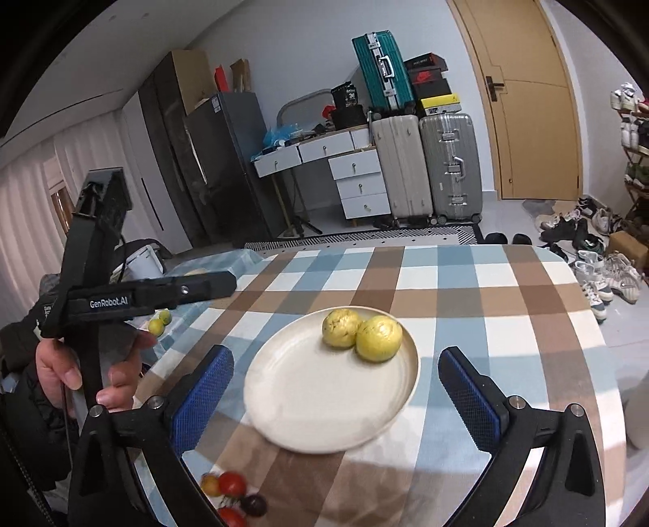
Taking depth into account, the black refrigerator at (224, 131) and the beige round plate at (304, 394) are 2113 millimetres apart.
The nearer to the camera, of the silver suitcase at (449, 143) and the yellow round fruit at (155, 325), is the yellow round fruit.
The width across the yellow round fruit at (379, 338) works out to 48 millimetres.
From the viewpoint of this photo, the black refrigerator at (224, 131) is 1626 millimetres away.
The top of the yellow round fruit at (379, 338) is 51 millimetres above the work surface.
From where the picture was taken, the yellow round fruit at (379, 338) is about 249 millimetres away.
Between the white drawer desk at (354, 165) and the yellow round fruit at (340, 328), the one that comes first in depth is the yellow round fruit.
